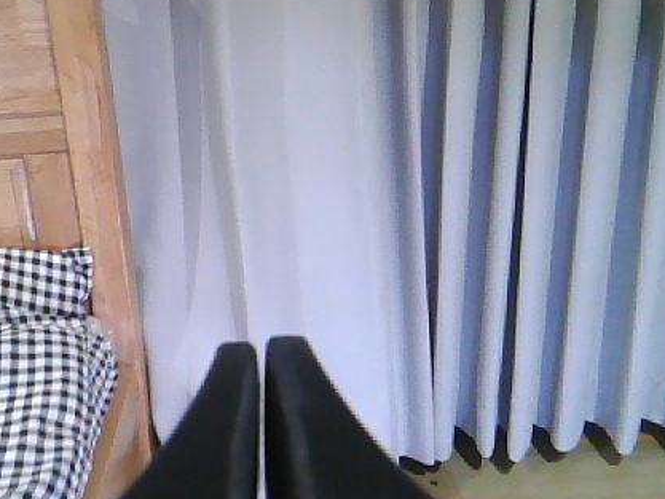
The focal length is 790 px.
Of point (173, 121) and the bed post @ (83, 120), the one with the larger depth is point (173, 121).
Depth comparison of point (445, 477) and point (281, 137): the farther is point (445, 477).
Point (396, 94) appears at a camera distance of 1.20 meters.
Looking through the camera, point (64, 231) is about 1.13 meters away.
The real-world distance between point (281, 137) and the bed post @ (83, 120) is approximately 0.31 meters.
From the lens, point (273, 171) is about 1.22 meters away.
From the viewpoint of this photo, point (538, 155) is 1.28 meters away.
